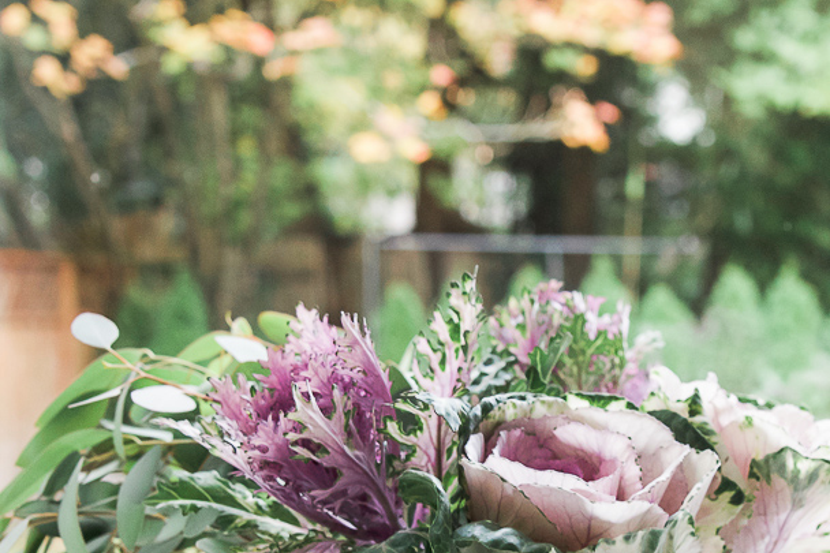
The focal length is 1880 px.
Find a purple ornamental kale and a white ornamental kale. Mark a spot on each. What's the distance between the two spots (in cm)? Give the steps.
Purple ornamental kale: at (316, 428), depth ≈ 85.0 cm
White ornamental kale: at (579, 525), depth ≈ 83.1 cm
Offset in the image plane ≈ 12.6 cm
Depth offset = 85.0 − 83.1 = 1.9 cm
Distance = √(offset in the image plane² + depth offset²) = √(12.6² + 1.9²) = 12.7 cm
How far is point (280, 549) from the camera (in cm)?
86.5
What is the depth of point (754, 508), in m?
0.891
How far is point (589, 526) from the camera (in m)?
0.831
